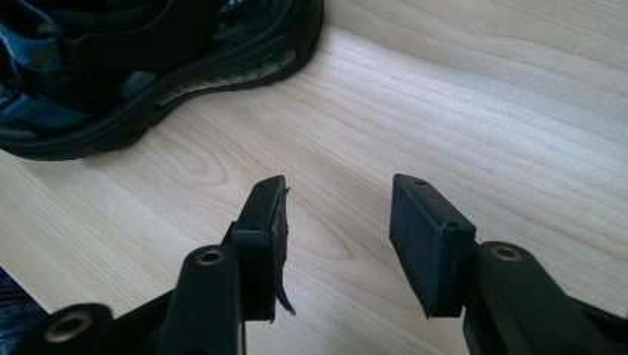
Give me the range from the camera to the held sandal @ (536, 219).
not in view

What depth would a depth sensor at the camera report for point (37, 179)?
~20.0 cm

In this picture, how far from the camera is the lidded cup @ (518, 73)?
no lidded cup in this image

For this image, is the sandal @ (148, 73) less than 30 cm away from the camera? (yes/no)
yes

